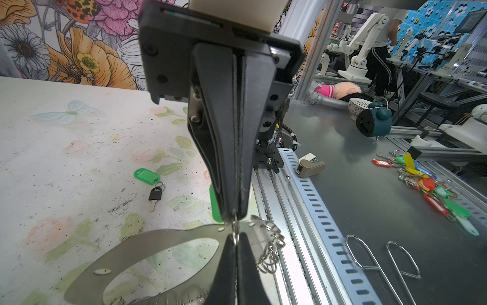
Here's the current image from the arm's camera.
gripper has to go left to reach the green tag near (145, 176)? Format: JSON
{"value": true}
